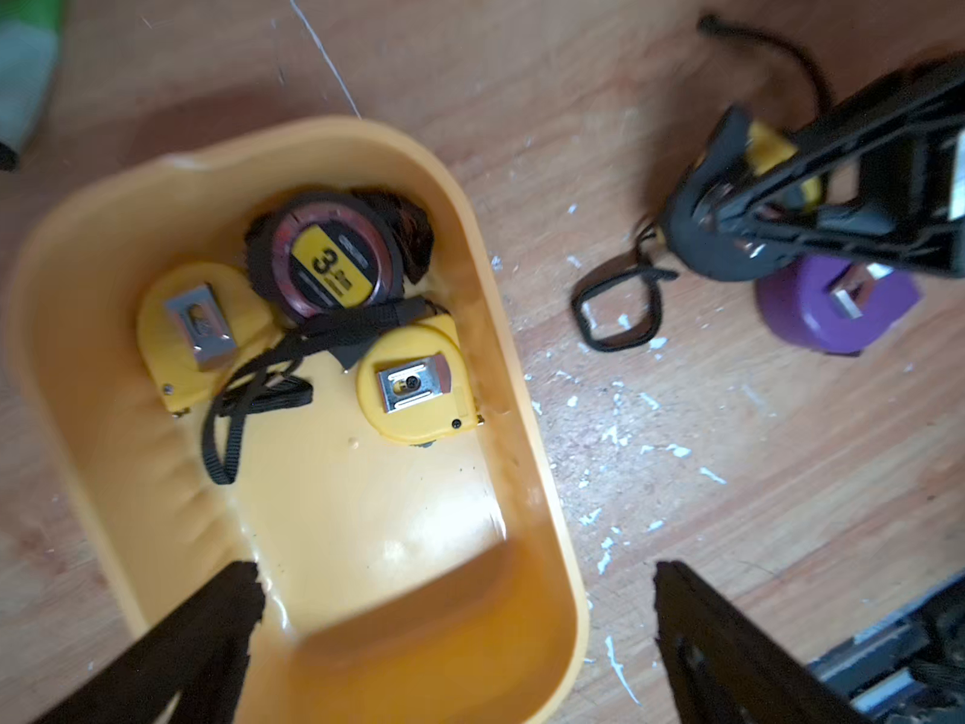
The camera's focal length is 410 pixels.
Prompt: Along the approach direction, how far must the gripper still advance to reach the storage box at (84, 439)? (in cm) Tell me briefly.
Response: Approx. 5.7 centimetres.

Prompt: sideways offset the storage box at (84, 439) vs gripper
(in cm) Tell me briefly.
Response: 13.3 centimetres left, roughly.

